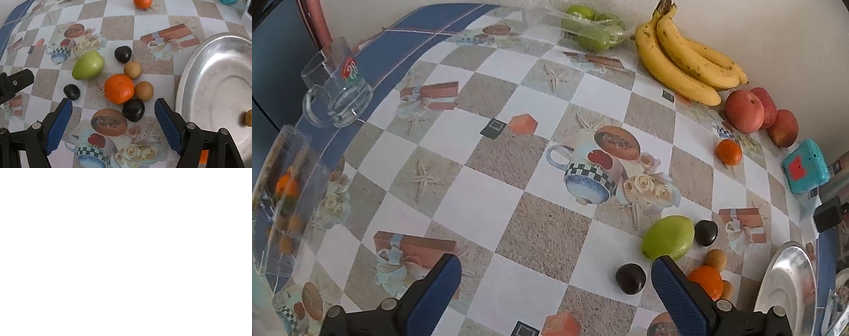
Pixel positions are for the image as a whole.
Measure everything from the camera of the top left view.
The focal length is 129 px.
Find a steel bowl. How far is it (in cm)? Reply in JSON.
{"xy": [207, 56], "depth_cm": 15.4}
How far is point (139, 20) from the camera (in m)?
0.234
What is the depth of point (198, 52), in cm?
14.5
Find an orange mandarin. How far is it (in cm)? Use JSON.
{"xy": [119, 89], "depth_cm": 15.6}
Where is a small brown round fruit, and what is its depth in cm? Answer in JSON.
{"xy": [144, 91], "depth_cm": 15.6}
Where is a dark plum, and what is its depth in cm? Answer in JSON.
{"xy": [133, 110], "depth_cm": 15.0}
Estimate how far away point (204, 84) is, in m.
0.153
